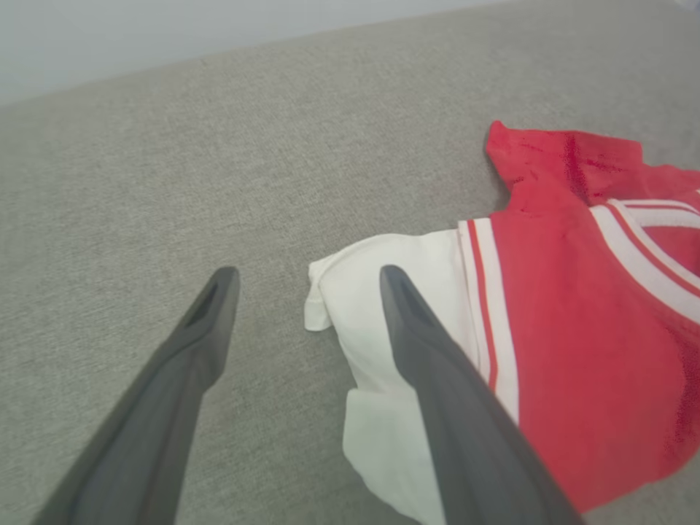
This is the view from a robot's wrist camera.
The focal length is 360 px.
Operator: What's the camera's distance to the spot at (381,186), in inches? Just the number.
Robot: 9.0
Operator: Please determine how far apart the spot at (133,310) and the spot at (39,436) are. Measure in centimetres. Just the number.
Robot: 6.6
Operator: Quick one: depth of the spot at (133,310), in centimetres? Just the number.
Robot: 17.4
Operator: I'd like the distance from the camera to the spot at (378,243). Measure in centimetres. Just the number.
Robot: 19.5
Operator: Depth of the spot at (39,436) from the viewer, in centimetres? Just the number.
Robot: 14.5
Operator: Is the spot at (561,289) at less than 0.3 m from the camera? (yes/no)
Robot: yes
